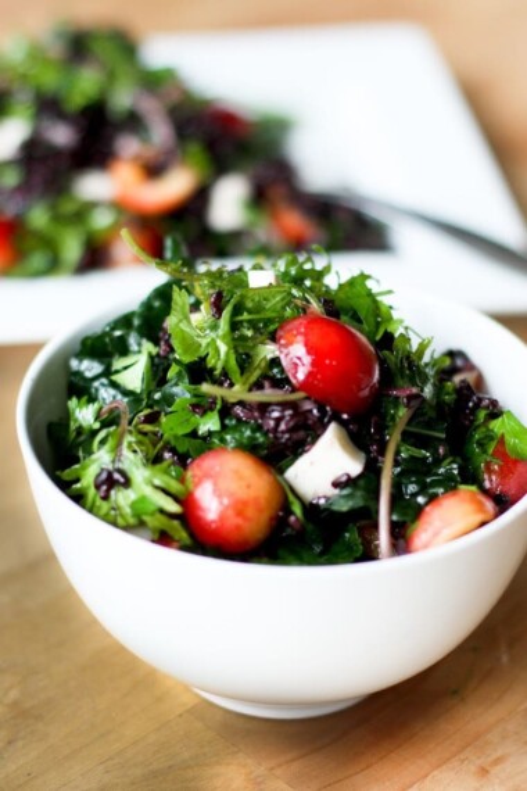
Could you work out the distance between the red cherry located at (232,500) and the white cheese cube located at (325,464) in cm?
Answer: 2.3 cm
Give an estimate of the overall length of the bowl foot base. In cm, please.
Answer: 4.1 cm
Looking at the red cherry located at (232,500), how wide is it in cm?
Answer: 2.3 cm
